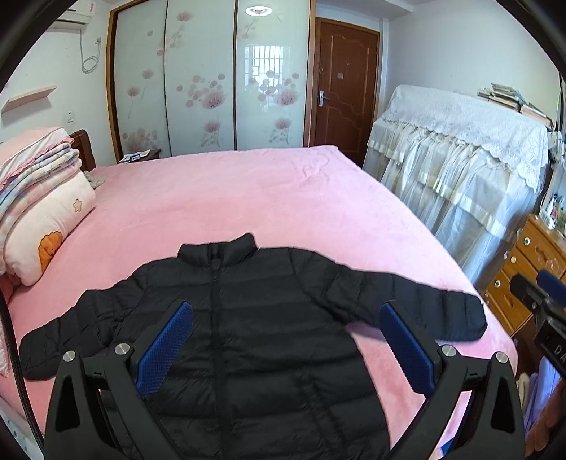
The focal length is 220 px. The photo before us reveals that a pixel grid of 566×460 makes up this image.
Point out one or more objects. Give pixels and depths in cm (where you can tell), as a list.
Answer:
- black puffer jacket [256, 319]: 38.8 cm
- pink bed [249, 197]: 87.5 cm
- wardrobe [213, 78]: 166.2 cm
- pillow [51, 220]

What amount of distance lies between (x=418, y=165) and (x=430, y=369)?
1.52 meters

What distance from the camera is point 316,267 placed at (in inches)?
19.92

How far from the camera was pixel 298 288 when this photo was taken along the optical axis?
0.46 metres

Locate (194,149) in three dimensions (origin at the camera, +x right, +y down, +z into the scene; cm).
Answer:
(-89.4, -81.9, 203.3)

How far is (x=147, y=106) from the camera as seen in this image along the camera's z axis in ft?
5.53

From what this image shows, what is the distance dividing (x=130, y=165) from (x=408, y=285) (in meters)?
1.81

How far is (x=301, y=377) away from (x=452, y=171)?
1.27 meters

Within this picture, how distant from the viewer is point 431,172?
110.9 cm

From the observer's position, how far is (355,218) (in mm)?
746

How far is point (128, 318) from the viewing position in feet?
1.17

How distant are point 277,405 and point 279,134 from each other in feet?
7.18

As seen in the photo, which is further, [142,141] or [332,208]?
[142,141]

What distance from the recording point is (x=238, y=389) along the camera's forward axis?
27.8cm

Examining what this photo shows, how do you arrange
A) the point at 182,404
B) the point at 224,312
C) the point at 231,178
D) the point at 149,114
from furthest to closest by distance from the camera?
the point at 149,114 → the point at 231,178 → the point at 224,312 → the point at 182,404

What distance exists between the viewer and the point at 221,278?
482mm

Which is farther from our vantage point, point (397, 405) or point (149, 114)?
point (149, 114)

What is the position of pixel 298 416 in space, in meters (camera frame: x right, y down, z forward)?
(0.023, 0.278, 0.245)
